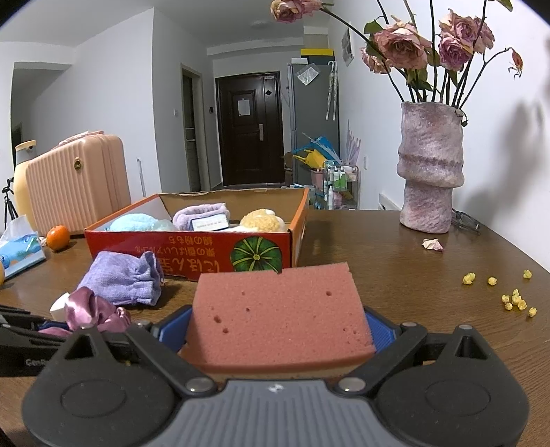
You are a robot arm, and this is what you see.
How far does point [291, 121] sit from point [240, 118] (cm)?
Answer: ~201.9 centimeters
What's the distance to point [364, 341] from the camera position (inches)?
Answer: ~4.2 inches
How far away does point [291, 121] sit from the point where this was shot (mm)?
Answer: ~2813 millimeters
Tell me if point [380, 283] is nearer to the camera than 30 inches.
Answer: yes
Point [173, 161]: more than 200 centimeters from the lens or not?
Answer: yes
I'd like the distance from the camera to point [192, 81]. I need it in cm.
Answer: ~362.4 centimeters
